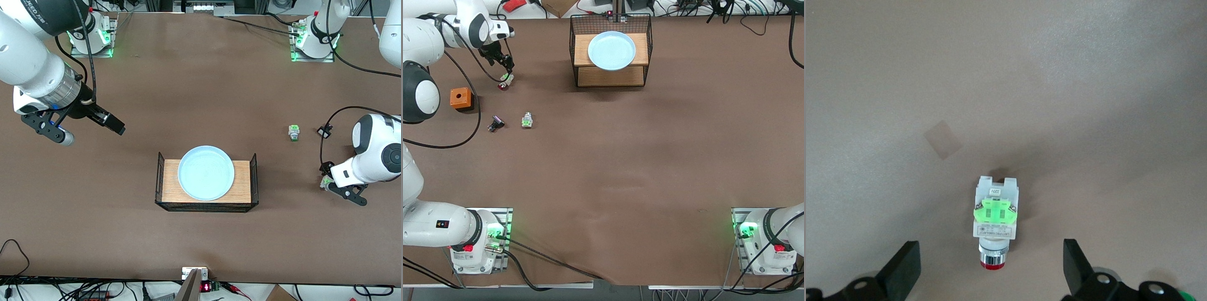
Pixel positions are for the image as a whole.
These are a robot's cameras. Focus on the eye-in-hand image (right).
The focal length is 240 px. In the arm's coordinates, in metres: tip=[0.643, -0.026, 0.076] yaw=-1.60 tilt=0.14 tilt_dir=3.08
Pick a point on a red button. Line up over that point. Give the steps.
Red button: at (994, 219)
Going straight down, the gripper lands at: (996, 218)
Offset right in the picture: about -0.001 m
Offset up in the picture: about -0.001 m
Picture right, in the arm's axes = (cos(yaw), sin(yaw)) = (cos(-1.60), sin(-1.60)) = (-0.029, -1.000)
Picture up, in the arm's axes = (-sin(yaw), cos(yaw)) = (1.000, -0.029)
Move = offset right * picture right + offset up * picture up = -0.001 * (-0.029, -1.000) + (-0.001) * (1.000, -0.029) = (-0.001, 0.001) m
Target = tip + move = (0.643, -0.026) + (-0.001, 0.001) = (0.642, -0.025) m
Distance to move = sqrt((-0.001)^2 + 0.001^2) = 0.001 m
Lined up before moving (within 0.02 m)? 0.001 < 0.02, so yes
